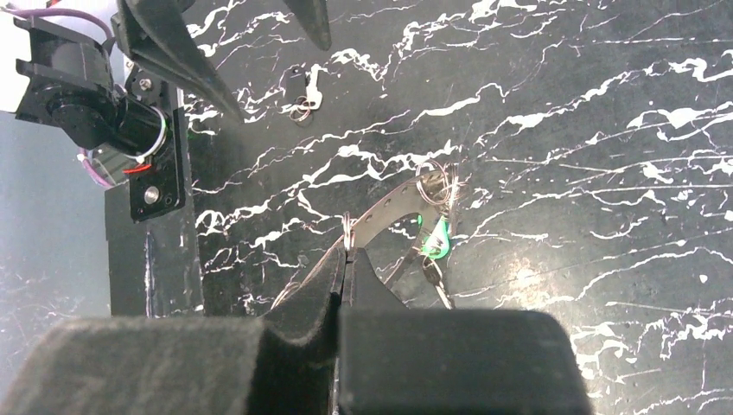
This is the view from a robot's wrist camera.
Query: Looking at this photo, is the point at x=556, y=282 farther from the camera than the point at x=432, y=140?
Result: No
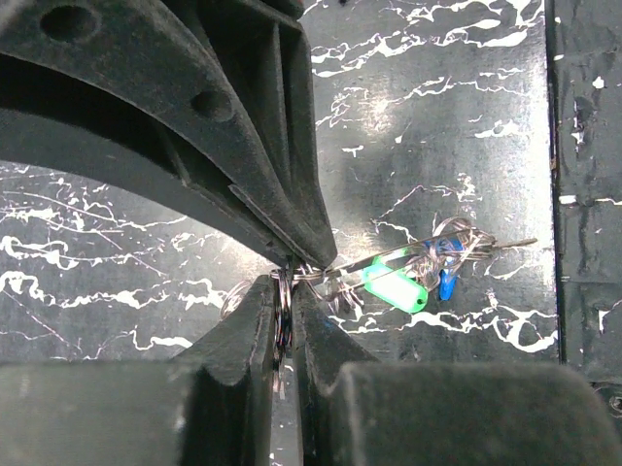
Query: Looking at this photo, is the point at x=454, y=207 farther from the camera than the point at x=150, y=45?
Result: Yes
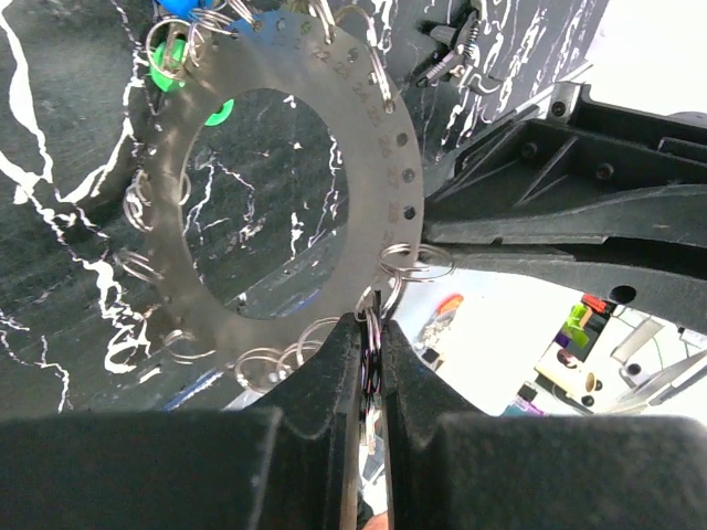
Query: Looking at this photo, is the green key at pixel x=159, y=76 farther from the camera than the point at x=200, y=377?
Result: No
